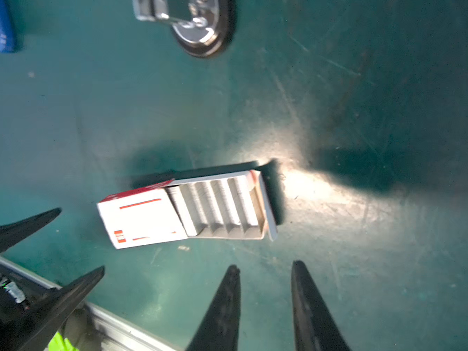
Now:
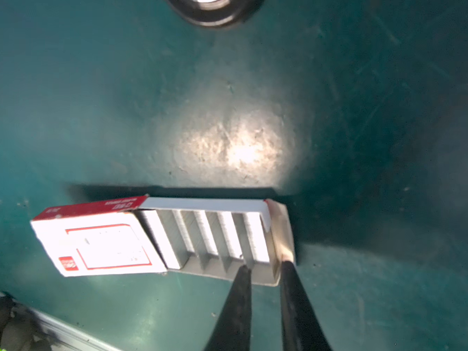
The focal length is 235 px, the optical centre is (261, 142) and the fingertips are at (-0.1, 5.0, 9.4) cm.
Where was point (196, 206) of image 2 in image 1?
[204, 179]
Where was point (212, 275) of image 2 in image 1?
[218, 237]
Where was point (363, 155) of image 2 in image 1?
[306, 126]
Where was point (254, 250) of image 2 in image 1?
[246, 214]
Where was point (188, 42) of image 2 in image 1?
[193, 68]
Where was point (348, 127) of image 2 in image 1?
[292, 108]
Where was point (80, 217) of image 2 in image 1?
[129, 196]
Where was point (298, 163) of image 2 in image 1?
[266, 139]
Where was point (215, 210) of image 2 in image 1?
[216, 179]
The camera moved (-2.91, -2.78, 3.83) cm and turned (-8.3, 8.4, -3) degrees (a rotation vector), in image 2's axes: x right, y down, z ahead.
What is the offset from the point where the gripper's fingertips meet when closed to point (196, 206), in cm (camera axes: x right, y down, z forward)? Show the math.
Same point in image 1: (204, 179)
Lens distortion: small
Without the rotation = (204, 179) rotated by (8.3, -8.4, 3) degrees = (166, 142)
Disparity in y = 142 - 206 = -64 px
Pixels from centre = 142 - 142 = 0 px
Depth = (focal length * move down - pixels from centre * move ahead) / disparity = (235 * (-2.78) - 0 * 3.83) / (-64) = (-653.3 - 0) / (-64) = -653.3 / (-64) = 10.2 cm
Right of the camera: about -2.8 cm
Down from the camera: about 2.6 cm
Offset = (right, down, depth) - fingertips = (-2.8, 2.6, 10.2) - (-0.1, 5.0, 9.4) = (-2.7, -2.4, 0.8) cm
Between the fingers? no
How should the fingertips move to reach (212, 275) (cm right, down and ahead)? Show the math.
Same point in image 1: (218, 237)
Lens distortion: small
Without the rotation = (218, 237) rotated by (8.3, -8.4, 3) degrees = (180, 199)
Disparity in y = 199 - 275 = -76 px
Pixels from centre = 199 - 142 = 57 px
Depth = (focal length * move down - pixels from centre * move ahead) / disparity = (235 * (-2.78) - 57 * 3.83) / (-76) = (-653.3 - 218.31) / (-76) = -871.61 / (-76) = 11.5 cm
Right of the camera: about -2.4 cm
Down from the camera: about 6.1 cm
Offset = (right, down, depth) - fingertips = (-2.4, 6.1, 11.5) - (-0.1, 5.0, 9.4) = (-2.3, 1.1, 2.1) cm
Between the fingers? no
